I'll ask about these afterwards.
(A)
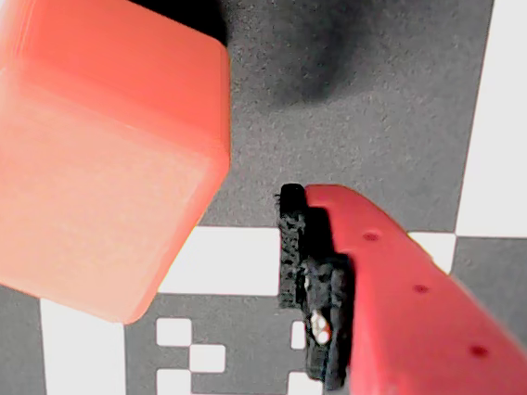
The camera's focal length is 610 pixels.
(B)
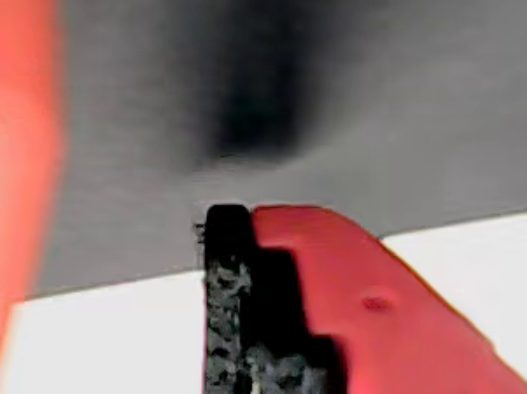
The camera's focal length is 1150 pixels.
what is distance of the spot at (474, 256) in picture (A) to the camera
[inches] 3.9 inches.
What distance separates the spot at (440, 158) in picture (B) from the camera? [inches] 2.4 inches.
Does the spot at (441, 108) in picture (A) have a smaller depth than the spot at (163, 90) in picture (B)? No.
